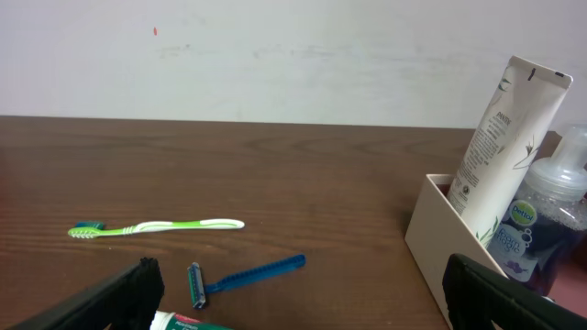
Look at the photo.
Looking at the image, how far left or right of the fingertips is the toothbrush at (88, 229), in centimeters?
23.1 centimeters to the left.
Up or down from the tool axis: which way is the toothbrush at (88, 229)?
Down.
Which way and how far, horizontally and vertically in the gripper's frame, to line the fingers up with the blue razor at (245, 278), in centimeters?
4.9 centimeters to the left / 15.4 centimeters down.
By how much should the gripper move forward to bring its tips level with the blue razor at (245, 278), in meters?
Around 0.141 meters.
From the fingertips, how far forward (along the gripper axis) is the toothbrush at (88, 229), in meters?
Around 0.193 meters.
